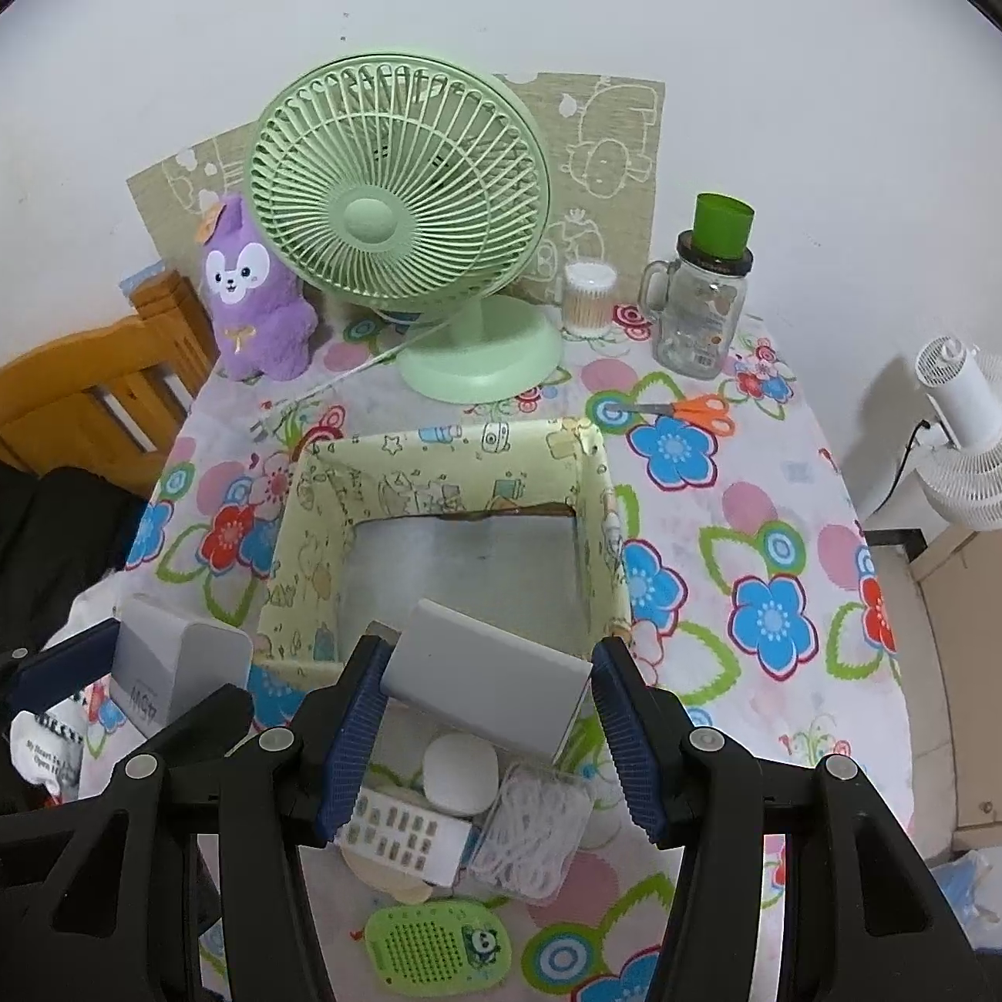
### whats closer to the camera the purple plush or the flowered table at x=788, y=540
The flowered table

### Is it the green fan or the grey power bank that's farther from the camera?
The green fan

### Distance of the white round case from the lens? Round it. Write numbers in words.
Twenty-six centimetres

